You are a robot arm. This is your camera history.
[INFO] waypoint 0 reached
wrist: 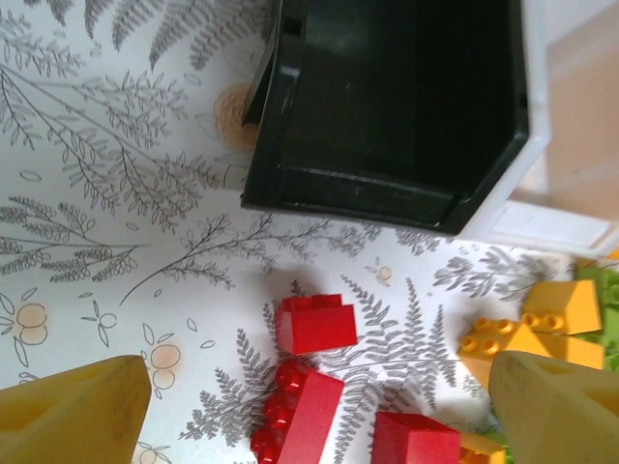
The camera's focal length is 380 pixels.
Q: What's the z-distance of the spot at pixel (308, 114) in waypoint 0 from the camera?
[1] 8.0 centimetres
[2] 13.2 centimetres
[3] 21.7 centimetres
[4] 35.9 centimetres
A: [3] 21.7 centimetres
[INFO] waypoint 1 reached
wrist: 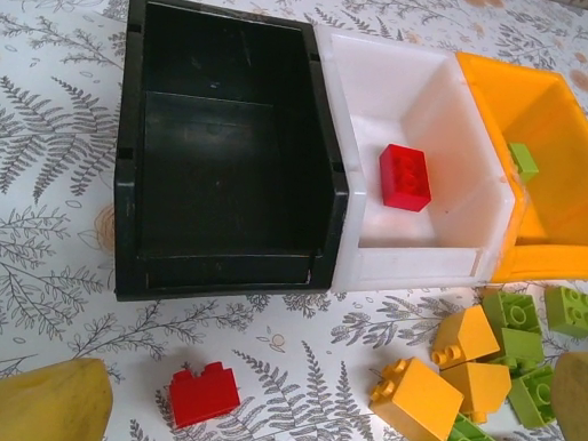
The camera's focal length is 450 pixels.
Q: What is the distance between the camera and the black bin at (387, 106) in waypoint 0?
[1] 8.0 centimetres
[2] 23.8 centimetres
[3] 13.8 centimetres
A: [2] 23.8 centimetres
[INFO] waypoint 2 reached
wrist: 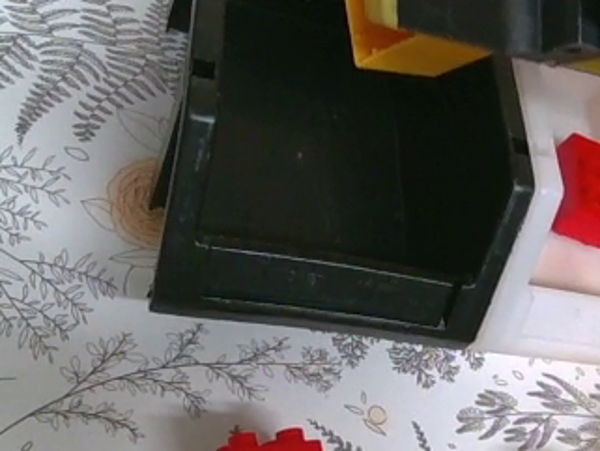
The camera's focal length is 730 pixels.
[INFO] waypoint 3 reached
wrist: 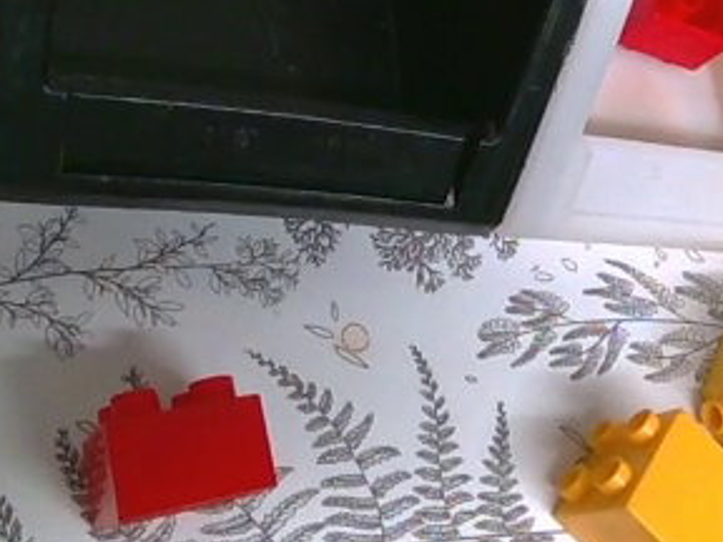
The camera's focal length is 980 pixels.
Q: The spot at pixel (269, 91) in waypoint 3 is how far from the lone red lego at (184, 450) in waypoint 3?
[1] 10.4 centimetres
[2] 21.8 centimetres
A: [1] 10.4 centimetres
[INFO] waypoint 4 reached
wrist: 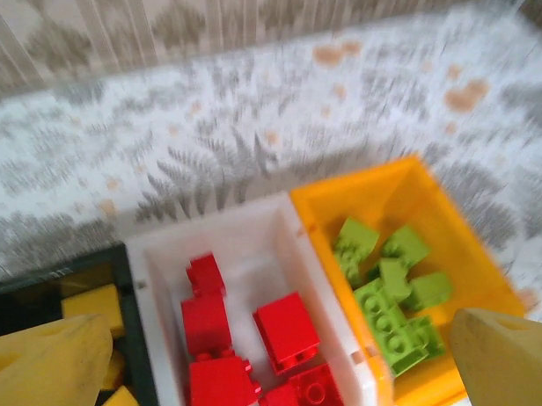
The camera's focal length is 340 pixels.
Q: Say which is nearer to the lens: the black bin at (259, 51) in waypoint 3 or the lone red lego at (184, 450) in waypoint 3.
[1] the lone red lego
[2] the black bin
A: [1] the lone red lego
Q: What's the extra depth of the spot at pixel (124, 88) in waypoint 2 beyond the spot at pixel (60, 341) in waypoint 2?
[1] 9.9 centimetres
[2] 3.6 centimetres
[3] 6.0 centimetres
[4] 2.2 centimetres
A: [3] 6.0 centimetres
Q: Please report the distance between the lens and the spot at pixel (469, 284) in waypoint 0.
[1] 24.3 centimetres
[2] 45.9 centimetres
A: [1] 24.3 centimetres
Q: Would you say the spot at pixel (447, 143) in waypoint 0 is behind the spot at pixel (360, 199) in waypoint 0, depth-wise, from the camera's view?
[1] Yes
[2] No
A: [1] Yes
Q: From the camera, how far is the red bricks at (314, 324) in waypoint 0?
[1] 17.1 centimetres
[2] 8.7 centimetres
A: [1] 17.1 centimetres
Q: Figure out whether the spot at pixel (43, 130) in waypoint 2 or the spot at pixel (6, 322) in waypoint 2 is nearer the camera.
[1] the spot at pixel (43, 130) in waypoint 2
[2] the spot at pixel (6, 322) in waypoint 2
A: [2] the spot at pixel (6, 322) in waypoint 2
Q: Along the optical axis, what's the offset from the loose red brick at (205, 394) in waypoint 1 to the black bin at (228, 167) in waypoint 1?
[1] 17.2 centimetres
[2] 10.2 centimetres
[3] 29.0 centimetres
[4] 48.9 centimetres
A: [2] 10.2 centimetres
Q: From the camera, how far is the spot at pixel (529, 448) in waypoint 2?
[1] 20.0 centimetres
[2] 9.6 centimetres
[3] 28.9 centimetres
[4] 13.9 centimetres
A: [3] 28.9 centimetres
